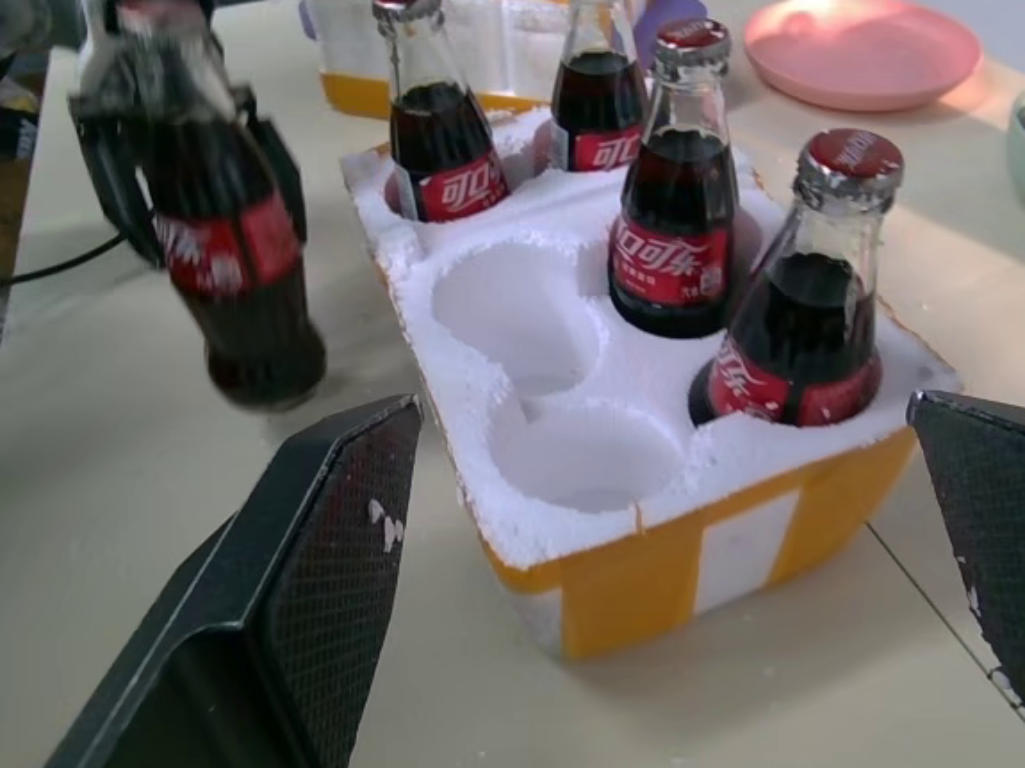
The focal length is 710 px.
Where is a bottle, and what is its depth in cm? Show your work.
Location: (797, 359)
Edge pixels: (770, 419), (897, 148)
Span in the image = sqrt((897 - 770)**2 + (419 - 148)**2) = 299 px
Physical span ~ 9.3 cm
Distance = focal length * physical span / span in the image = 710 * 9.3 / 299 = 22.1 cm
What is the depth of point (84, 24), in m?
0.285
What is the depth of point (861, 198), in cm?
19.1
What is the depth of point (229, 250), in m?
0.286
